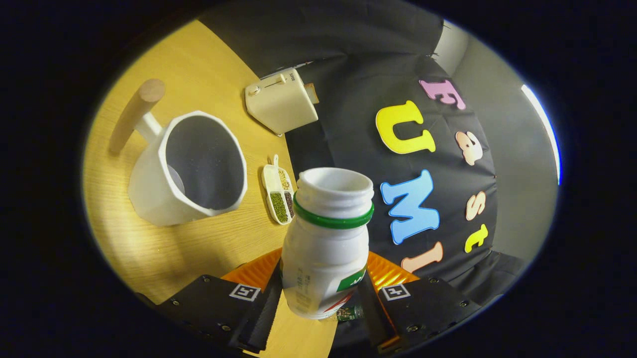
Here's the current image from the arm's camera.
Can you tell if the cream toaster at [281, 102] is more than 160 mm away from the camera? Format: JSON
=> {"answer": true}
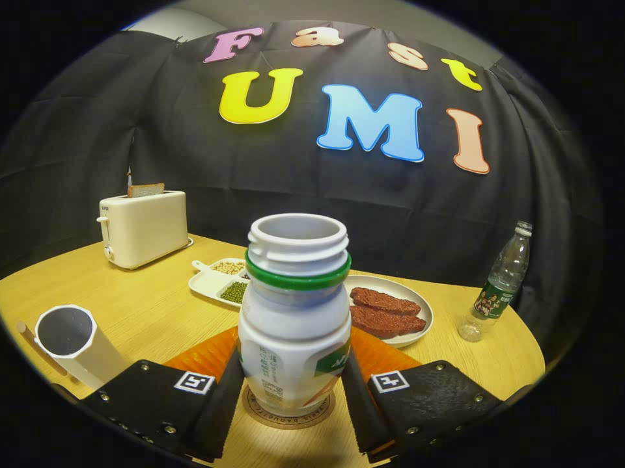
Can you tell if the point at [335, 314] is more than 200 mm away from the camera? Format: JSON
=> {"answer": false}
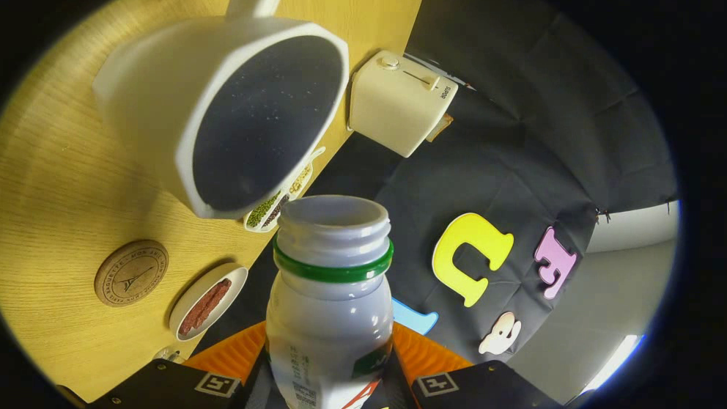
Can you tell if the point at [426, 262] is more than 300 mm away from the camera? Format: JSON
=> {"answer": true}
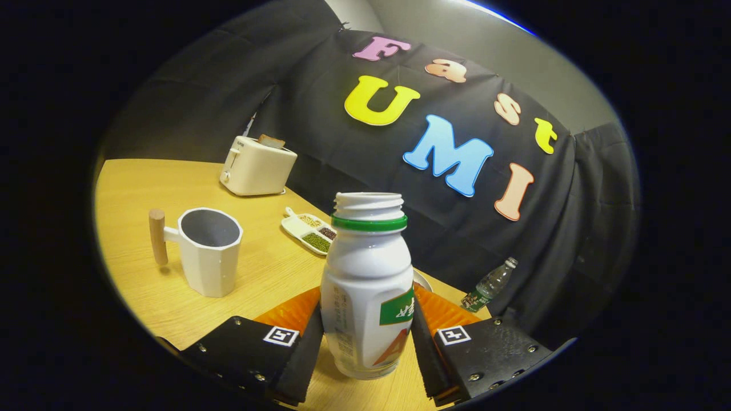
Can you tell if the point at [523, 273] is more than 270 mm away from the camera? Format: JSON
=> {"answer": true}
